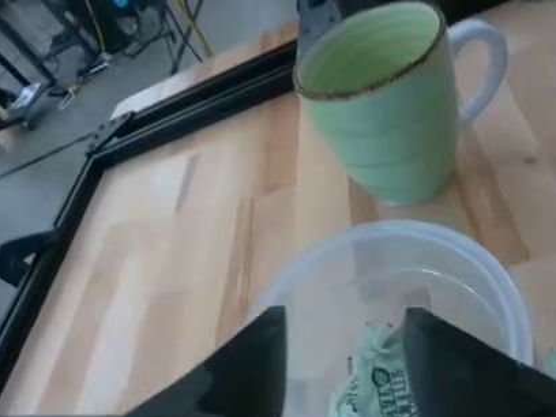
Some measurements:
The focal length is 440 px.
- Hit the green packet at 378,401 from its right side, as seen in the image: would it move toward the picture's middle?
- yes
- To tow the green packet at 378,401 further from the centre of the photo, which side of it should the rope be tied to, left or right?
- right
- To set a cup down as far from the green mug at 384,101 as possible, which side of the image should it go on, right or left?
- left
